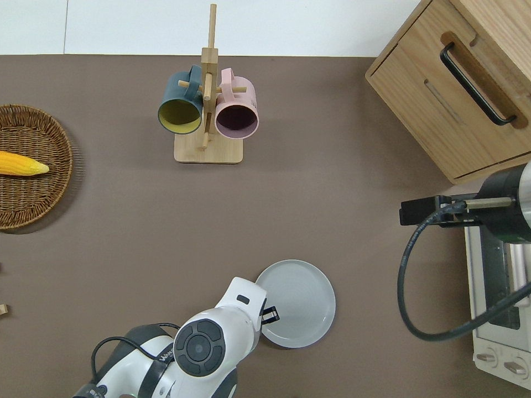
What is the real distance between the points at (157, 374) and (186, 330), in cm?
8.9
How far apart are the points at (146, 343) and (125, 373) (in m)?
0.048
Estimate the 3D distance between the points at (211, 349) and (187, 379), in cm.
5.0
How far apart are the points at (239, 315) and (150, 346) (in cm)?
14.1
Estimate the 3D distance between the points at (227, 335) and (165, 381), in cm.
11.5
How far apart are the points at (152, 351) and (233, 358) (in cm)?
12.3
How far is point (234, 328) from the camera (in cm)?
53.0
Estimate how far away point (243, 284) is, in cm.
64.5
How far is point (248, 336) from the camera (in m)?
0.585
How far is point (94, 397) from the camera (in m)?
0.487
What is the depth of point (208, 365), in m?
0.483
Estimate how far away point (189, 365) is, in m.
0.487
